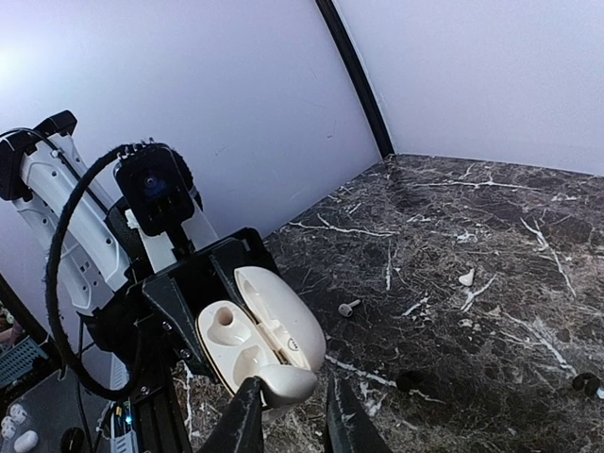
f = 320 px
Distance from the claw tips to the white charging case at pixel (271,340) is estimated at 2.5 centimeters.
